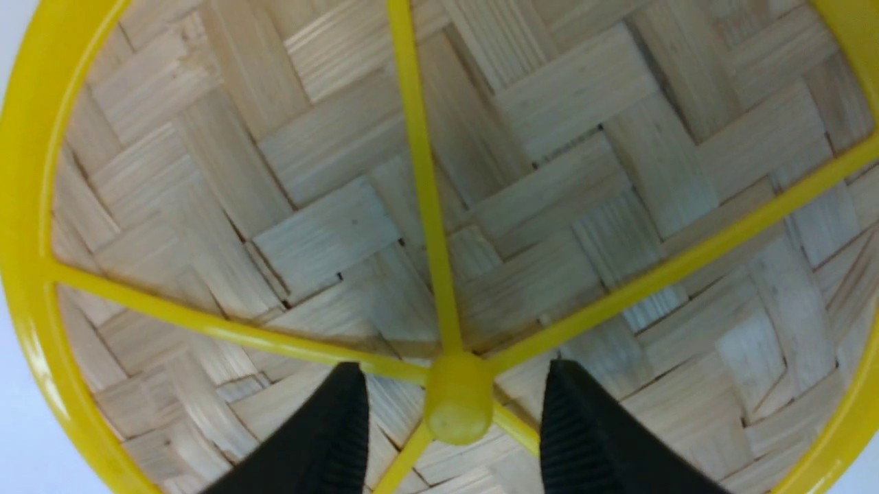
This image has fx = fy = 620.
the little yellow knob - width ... 1.4 centimetres
